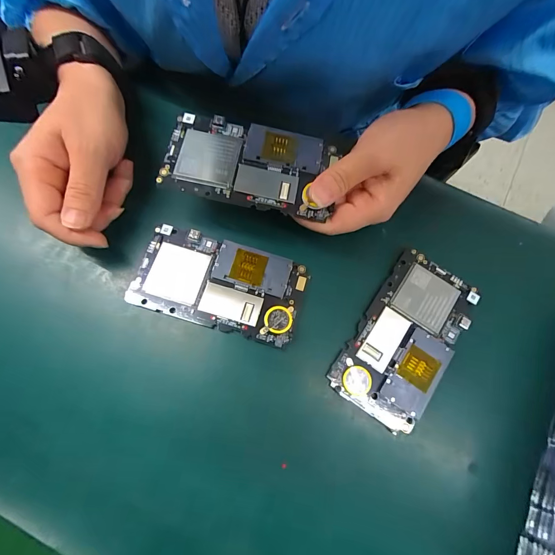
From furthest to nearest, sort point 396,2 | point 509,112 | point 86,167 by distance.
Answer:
point 509,112
point 86,167
point 396,2

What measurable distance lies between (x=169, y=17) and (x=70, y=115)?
8.9cm

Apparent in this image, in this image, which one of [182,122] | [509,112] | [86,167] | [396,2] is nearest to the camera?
[396,2]

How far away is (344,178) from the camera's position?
214 mm

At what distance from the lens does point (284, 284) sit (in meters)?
0.241

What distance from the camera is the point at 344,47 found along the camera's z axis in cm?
20.3

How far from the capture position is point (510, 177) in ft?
3.654

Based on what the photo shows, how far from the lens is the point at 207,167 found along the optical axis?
22.6 centimetres

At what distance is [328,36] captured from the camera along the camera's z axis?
7.78 inches

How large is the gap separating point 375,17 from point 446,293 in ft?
0.623

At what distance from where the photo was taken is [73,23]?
24.1 centimetres

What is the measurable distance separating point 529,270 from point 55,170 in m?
0.365

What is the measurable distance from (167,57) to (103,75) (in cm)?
5.3

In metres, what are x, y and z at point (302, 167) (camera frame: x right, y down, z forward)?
(0.018, -0.081, 0.232)

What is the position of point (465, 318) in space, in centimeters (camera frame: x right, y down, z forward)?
(14.1, 3.1, 23.8)

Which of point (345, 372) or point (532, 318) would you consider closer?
point (345, 372)

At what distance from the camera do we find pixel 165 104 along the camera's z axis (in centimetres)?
28.5

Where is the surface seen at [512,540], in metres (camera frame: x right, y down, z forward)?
(0.153, 0.171, 0.206)

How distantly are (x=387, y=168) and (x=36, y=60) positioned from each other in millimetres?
256

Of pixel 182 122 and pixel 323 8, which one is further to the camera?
pixel 182 122

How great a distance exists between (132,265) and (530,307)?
1.070 ft

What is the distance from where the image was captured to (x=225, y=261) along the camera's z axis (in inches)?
9.53

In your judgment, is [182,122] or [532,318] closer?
[182,122]
